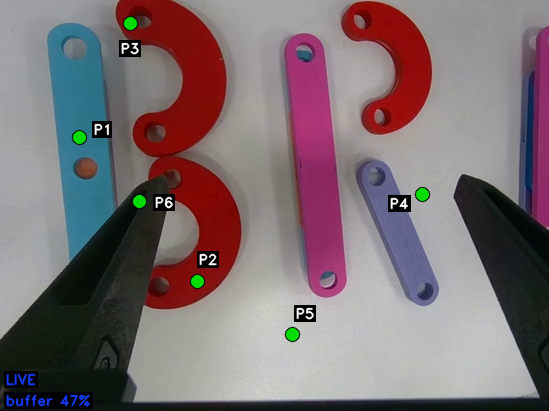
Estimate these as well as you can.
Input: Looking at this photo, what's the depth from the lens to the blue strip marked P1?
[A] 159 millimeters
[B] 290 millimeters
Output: A
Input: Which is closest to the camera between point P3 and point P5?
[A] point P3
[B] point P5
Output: A
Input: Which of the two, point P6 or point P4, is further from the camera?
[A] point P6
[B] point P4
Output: B
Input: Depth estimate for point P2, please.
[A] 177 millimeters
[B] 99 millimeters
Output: A
